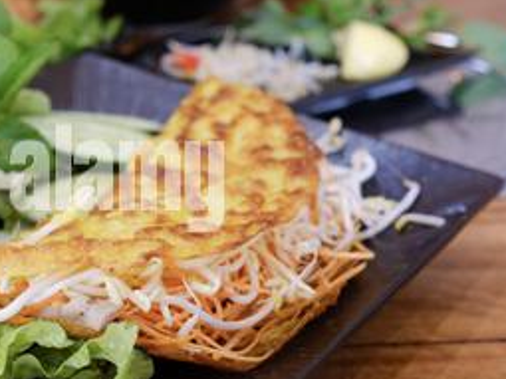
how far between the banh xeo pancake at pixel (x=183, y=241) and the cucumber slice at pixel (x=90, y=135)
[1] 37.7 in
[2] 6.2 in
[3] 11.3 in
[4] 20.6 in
[2] 6.2 in
